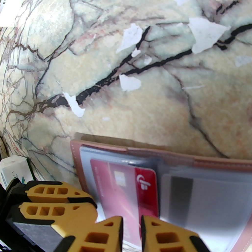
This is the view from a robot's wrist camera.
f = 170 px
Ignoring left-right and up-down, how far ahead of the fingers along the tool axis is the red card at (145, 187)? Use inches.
Roughly 0.7 inches ahead of the tips.
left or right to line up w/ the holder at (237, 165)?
Right.
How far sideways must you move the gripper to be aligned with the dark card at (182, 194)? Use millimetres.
Looks like 28 millimetres right.
